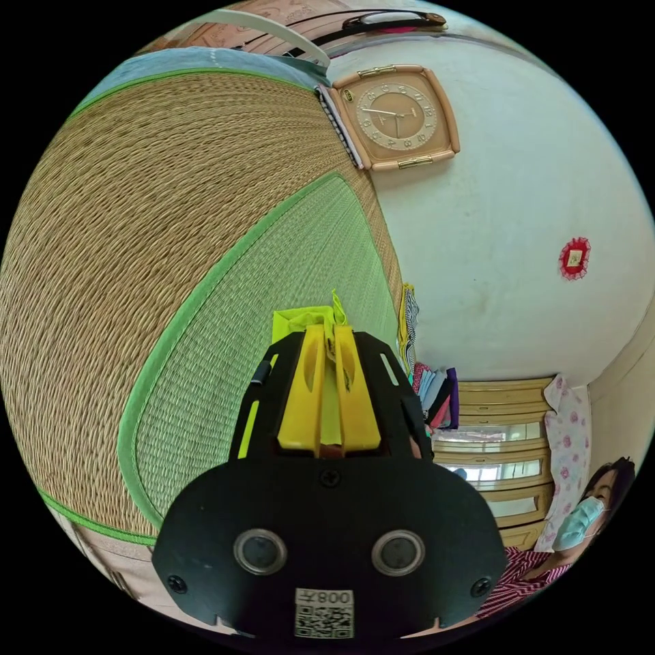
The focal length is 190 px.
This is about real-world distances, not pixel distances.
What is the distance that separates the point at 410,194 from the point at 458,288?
0.653 meters

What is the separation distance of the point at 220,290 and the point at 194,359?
0.246ft

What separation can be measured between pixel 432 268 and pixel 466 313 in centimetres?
47.7

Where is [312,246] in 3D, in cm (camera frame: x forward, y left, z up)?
(32.7, 3.2, 15.9)

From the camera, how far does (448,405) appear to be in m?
1.492

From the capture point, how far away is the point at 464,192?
0.582 metres

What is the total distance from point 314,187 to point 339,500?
459 millimetres

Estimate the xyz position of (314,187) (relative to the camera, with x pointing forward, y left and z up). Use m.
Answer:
(0.331, 0.033, 0.304)

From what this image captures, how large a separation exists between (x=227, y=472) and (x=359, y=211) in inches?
27.09

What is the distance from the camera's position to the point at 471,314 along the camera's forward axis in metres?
1.151

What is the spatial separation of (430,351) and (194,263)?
6.131 feet

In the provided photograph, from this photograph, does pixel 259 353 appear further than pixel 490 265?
No

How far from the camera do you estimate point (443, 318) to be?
127.1cm

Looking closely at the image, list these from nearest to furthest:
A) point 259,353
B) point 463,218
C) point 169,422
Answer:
point 169,422
point 259,353
point 463,218

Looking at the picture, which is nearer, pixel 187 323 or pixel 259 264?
pixel 187 323

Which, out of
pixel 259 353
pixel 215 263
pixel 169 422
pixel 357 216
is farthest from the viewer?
pixel 357 216

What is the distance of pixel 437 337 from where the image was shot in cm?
146.3

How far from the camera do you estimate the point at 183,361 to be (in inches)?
5.56

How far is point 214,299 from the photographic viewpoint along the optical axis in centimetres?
17.3

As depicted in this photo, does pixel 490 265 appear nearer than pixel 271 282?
No

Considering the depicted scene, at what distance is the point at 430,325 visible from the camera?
54.24 inches

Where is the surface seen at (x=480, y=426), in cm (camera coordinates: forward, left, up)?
(149.2, -159.5, -98.3)

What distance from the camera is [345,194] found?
46.3 cm
